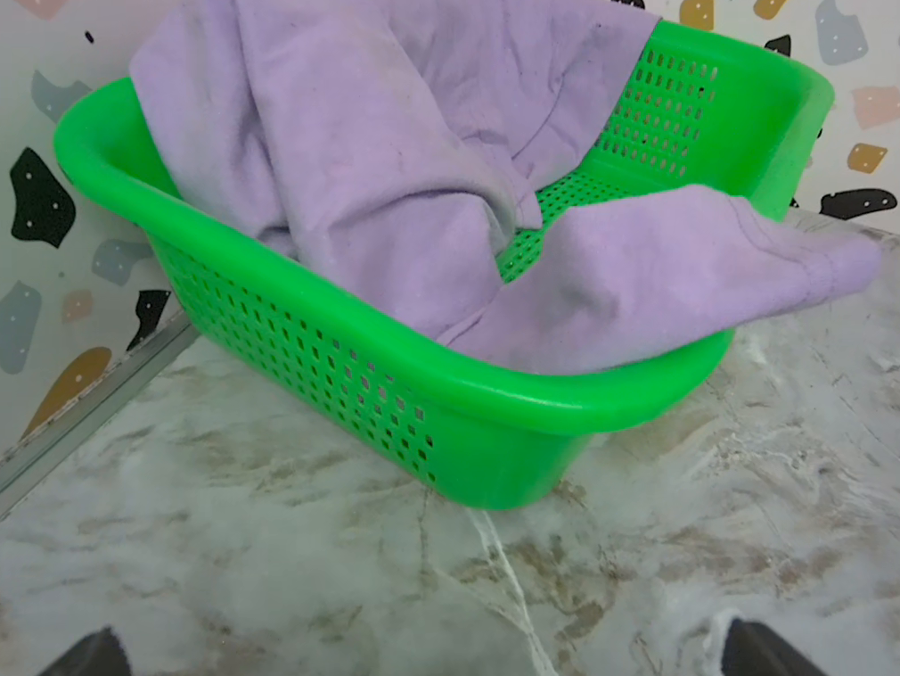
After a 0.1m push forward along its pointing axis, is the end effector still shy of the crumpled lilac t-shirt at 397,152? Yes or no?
yes
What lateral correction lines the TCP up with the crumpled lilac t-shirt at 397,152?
left 11mm
